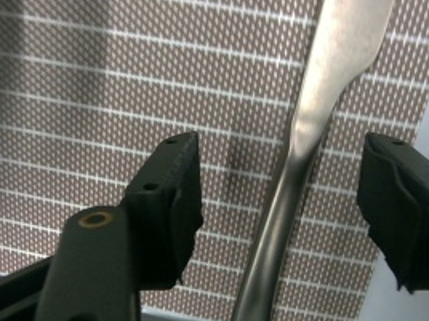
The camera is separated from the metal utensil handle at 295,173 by 4.5 inches.
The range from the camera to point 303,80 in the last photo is 4.2 inches.
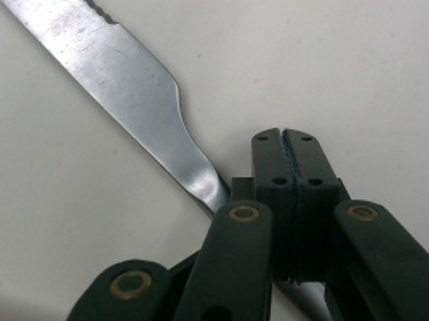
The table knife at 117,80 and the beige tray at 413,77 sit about 3.8 inches from each other.
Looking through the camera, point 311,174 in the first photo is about 4.6 inches away.
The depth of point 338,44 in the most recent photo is 4.4 inches.
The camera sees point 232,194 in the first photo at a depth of 4.9 inches.
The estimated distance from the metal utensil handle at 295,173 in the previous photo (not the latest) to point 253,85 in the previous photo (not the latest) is 1.3 inches.
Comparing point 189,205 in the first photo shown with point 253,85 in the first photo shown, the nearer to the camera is point 189,205 in the first photo shown.
